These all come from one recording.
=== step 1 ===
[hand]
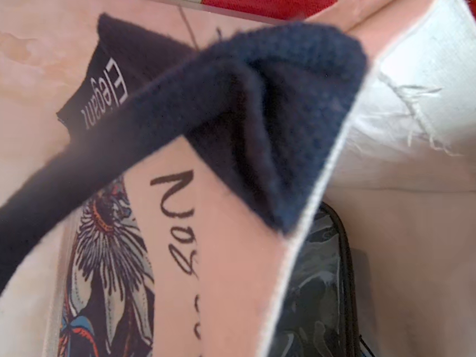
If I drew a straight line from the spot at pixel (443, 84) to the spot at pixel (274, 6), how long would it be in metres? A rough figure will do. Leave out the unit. 0.39
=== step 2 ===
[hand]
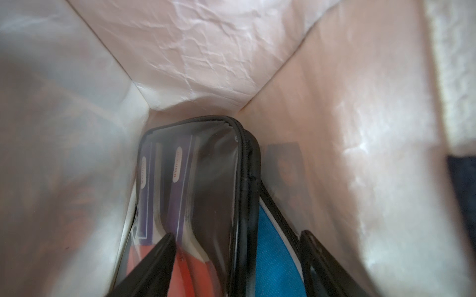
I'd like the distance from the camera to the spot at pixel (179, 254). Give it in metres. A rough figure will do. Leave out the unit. 0.18
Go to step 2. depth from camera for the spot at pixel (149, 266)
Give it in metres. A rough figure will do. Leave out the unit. 0.07
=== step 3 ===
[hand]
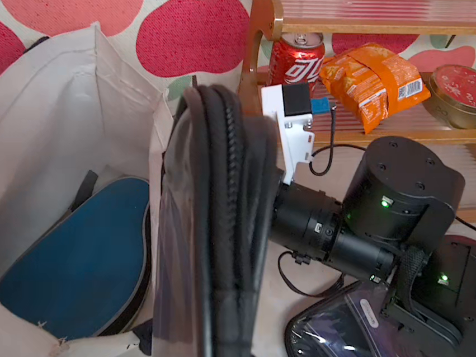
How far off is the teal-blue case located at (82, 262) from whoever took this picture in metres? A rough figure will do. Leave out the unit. 0.48
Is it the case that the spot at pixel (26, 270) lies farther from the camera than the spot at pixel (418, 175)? yes
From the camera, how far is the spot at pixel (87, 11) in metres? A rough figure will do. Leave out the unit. 0.49
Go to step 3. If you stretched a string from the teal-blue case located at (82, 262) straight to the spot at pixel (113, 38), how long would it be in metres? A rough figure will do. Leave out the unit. 0.30
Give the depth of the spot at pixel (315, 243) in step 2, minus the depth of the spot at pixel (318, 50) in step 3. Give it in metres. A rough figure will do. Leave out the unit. -0.36
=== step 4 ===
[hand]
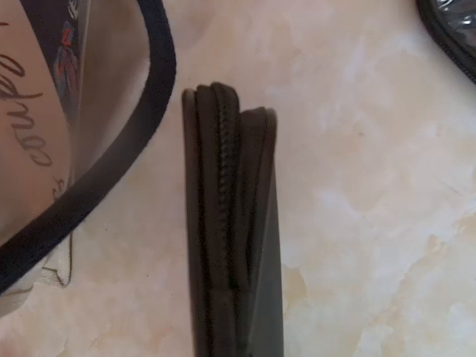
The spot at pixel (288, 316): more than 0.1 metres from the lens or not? yes
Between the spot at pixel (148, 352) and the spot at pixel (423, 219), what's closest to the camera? spot at pixel (423, 219)
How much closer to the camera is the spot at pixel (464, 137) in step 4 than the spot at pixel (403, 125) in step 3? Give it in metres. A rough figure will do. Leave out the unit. 0.36
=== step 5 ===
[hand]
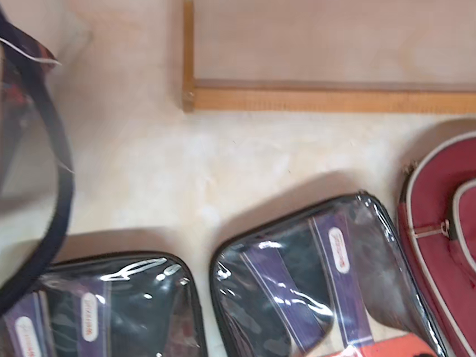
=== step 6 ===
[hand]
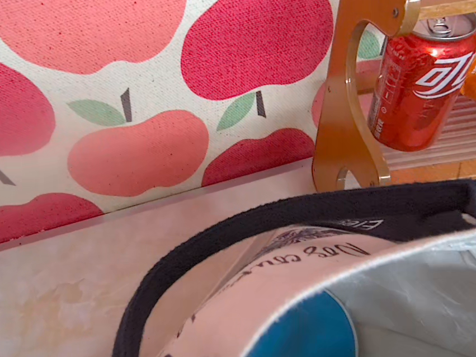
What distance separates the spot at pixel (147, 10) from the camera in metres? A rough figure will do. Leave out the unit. 0.36
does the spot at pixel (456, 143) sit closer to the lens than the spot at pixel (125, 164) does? yes
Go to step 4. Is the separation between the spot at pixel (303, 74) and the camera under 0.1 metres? no
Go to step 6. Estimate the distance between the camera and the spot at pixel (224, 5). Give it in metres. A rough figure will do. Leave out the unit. 0.39
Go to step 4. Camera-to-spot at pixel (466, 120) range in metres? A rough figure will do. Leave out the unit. 0.19
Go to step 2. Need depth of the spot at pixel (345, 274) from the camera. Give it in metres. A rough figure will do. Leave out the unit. 0.06
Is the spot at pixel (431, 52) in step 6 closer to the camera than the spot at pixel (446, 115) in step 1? no
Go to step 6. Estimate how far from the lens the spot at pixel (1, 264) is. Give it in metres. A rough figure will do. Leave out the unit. 0.48
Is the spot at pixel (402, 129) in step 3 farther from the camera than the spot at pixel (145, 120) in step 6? yes
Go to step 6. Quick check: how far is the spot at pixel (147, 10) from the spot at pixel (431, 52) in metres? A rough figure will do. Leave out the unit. 0.25
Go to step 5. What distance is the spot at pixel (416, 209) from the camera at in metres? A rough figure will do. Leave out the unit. 0.35
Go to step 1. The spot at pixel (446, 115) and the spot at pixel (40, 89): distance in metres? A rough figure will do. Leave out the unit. 0.33
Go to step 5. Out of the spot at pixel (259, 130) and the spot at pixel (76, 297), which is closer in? spot at pixel (76, 297)
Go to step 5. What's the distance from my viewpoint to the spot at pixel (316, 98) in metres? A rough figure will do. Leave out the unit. 0.38
